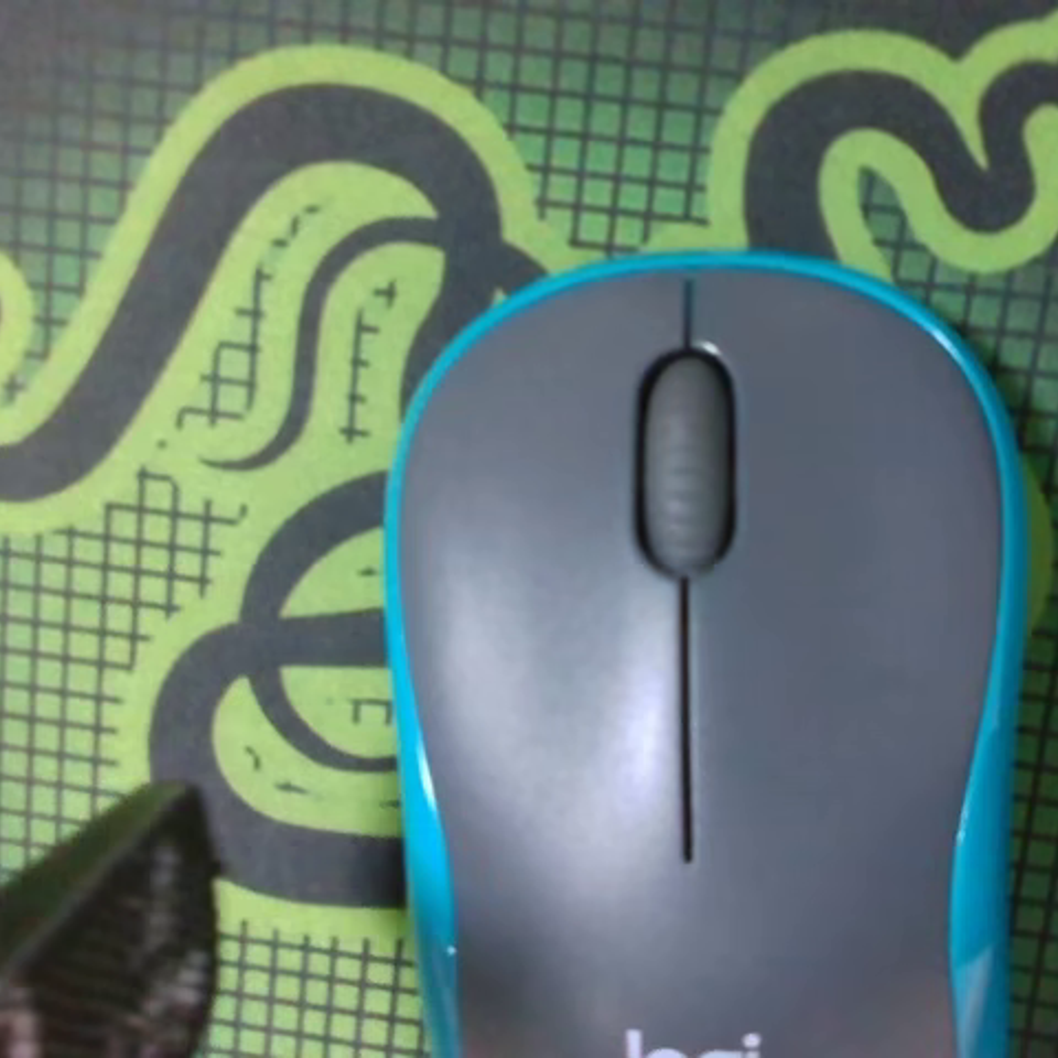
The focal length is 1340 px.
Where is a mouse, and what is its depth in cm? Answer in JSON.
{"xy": [704, 508], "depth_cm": 11.6}
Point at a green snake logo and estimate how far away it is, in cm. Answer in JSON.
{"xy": [375, 219], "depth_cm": 14.5}
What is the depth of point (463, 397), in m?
0.123
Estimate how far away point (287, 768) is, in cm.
15.4
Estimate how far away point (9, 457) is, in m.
0.152
